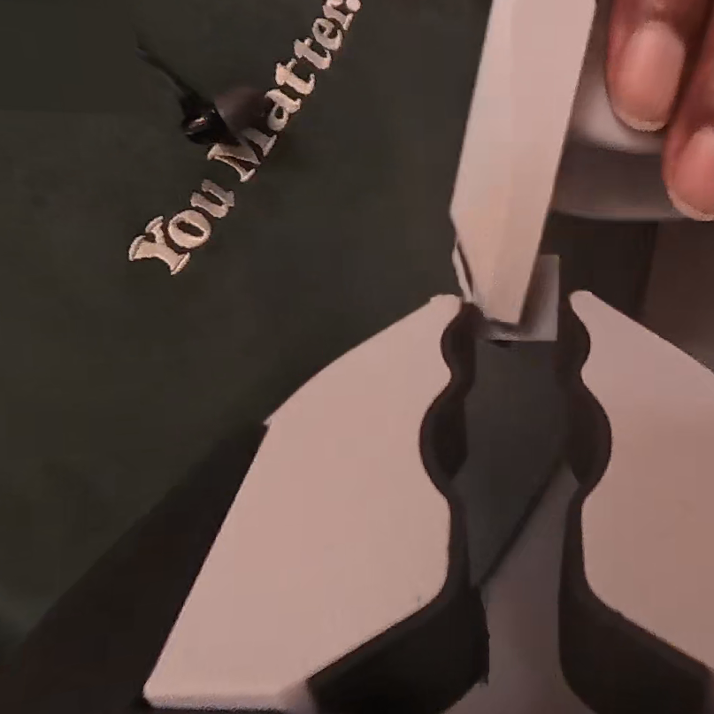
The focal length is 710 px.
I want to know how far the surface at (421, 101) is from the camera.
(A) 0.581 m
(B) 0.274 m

(B) 0.274 m

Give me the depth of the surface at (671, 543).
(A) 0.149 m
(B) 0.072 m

(B) 0.072 m

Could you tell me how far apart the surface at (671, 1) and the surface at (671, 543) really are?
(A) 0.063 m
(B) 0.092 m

(B) 0.092 m

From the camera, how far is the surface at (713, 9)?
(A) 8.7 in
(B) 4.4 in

(B) 4.4 in

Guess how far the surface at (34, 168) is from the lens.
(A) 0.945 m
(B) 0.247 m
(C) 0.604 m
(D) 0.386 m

(B) 0.247 m

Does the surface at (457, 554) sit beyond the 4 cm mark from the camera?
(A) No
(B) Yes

(B) Yes

